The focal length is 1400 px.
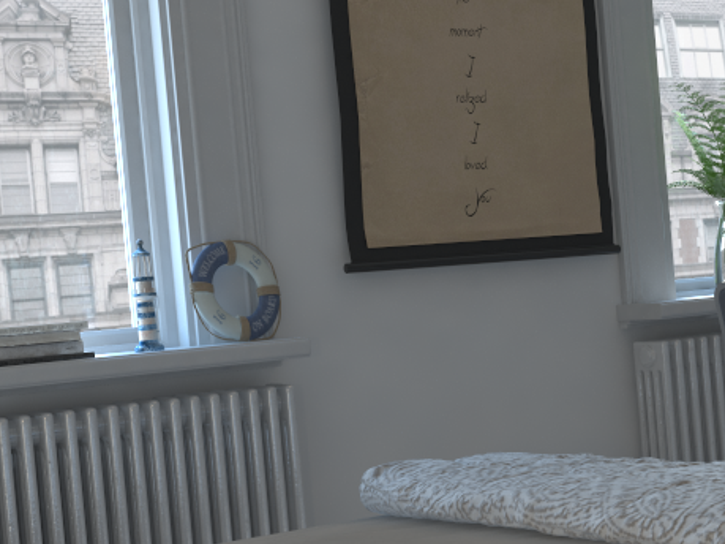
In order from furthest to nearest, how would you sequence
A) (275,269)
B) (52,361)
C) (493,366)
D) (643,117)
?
(643,117) > (493,366) > (275,269) > (52,361)

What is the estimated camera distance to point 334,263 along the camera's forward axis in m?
3.27

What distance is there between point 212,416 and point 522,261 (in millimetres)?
955

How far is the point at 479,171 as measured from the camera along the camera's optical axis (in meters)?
3.43

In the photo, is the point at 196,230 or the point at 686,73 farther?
the point at 686,73

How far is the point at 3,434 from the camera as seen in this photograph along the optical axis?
2.78m

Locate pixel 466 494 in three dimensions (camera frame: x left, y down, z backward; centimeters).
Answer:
(-12, 25, -156)

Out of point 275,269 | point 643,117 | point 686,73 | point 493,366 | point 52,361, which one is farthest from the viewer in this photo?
point 686,73

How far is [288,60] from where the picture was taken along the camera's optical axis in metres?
3.25

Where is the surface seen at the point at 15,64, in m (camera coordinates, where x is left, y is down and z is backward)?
(0.74, -0.44, -3.10)

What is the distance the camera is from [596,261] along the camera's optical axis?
3613 millimetres

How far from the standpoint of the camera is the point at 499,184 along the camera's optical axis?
3.45m

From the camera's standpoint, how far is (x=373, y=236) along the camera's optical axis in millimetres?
3296

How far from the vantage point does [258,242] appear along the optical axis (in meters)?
3.17

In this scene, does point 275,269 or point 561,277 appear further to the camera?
point 561,277

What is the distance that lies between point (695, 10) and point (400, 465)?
254 cm

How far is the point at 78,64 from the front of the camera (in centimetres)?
316

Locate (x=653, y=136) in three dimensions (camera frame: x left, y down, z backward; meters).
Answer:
(-0.77, -0.36, -3.69)

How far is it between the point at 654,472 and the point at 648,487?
0.11m

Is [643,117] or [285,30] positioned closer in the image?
[285,30]

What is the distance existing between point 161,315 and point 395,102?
738 millimetres

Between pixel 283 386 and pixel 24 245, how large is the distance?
0.63 meters

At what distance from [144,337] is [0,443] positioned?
1.21ft
